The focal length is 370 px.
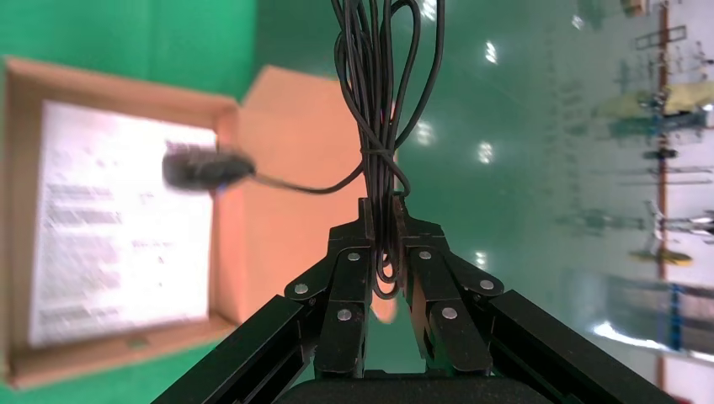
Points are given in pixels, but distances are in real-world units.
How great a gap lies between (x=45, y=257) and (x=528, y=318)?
387mm

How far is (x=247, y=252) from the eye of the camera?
392 millimetres

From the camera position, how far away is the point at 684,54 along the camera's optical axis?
9.686ft

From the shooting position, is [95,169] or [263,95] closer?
[95,169]

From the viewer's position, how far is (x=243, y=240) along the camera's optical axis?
0.390m

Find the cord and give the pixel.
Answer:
(375, 93)

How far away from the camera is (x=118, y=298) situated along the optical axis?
353 millimetres

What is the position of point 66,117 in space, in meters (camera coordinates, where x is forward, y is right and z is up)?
(0.325, -0.261, 0.079)

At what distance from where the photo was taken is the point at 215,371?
0.075 m

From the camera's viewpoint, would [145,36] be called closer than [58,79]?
No

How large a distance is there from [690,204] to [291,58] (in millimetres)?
3740

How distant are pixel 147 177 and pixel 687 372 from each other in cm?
410.6

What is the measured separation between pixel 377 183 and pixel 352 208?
1.099 feet

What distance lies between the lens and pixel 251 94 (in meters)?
0.393

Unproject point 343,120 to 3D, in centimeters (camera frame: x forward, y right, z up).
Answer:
(46.5, -2.0, 10.8)

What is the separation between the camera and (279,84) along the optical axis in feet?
1.344

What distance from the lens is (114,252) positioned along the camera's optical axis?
35.1 cm

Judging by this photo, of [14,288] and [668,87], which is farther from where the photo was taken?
[668,87]
